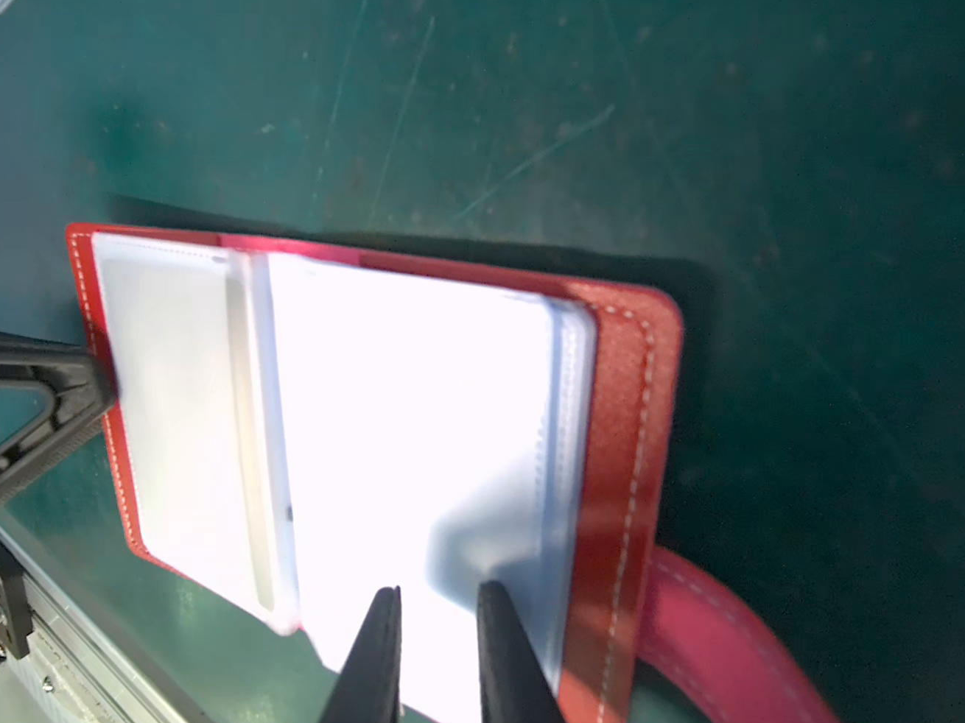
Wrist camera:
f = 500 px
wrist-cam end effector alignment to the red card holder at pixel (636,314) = 31 mm to the right and 59 mm up
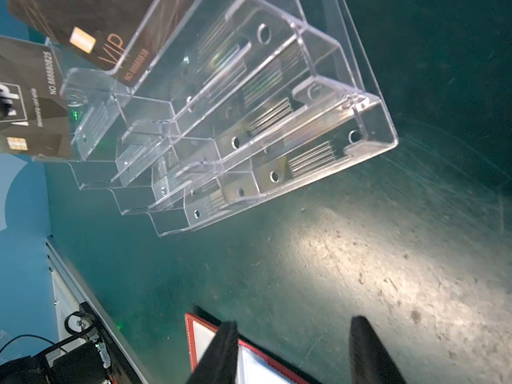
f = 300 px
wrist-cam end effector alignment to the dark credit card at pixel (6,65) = 142 mm to the left and 68 mm up
